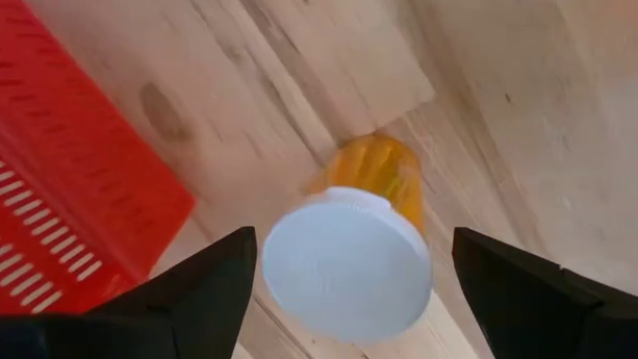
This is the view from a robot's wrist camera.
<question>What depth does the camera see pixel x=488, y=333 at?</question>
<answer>The depth is 8.7 cm.</answer>
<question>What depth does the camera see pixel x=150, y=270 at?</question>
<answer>The depth is 12.9 cm.</answer>
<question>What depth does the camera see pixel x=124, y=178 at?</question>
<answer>The depth is 14.4 cm.</answer>
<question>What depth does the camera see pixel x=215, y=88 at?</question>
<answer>The depth is 14.9 cm.</answer>
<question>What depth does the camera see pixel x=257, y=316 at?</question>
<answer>The depth is 20.1 cm.</answer>
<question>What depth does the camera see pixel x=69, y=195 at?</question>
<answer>The depth is 11.8 cm.</answer>
